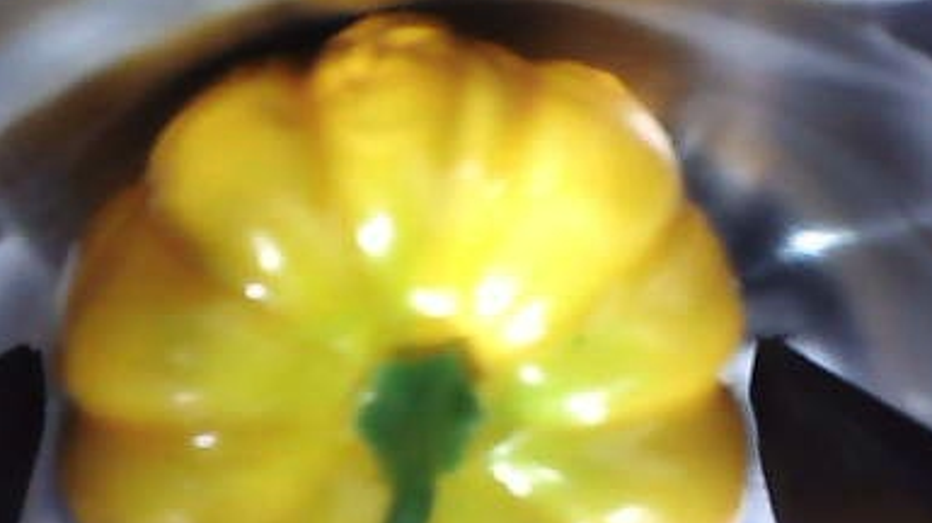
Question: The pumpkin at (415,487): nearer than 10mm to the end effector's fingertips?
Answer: no

